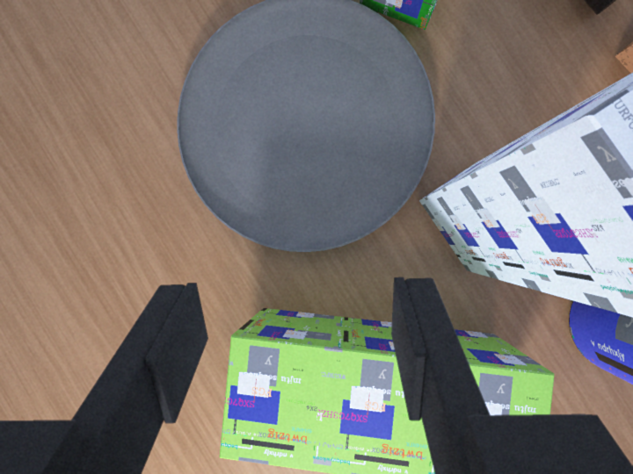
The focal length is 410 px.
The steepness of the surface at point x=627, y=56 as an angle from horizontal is 90°.
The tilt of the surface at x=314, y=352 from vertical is 90°.
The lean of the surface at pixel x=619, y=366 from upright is 1°.
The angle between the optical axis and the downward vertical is 4°.
